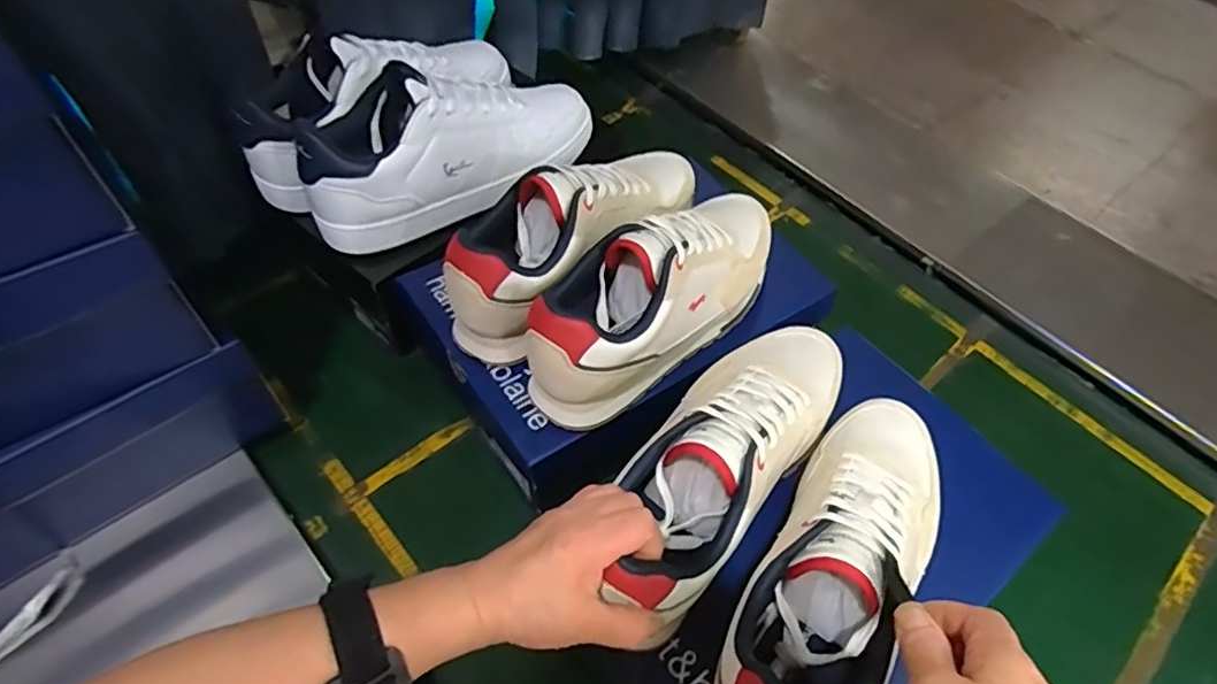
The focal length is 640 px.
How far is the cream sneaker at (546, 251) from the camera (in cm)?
56.9
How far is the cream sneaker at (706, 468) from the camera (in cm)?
45.0
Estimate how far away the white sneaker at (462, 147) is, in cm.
62.6
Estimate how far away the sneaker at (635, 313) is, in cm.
53.7
